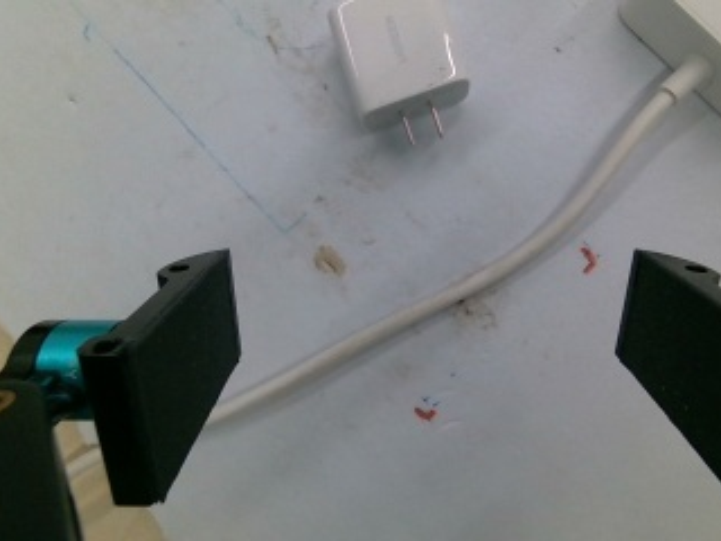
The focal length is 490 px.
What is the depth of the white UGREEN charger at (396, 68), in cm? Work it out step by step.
True span ≈ 4.4 cm
Edge pixels: (350, 82), (456, 50)
Apparent span = √((456 − 350)² + (82 − 50)²) = 111 px
Depth = focal length × true span / apparent span = 490 × 4.4 / 111 = 19.4 cm
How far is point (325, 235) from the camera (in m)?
0.225
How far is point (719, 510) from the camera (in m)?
0.202
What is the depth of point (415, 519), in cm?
21.5
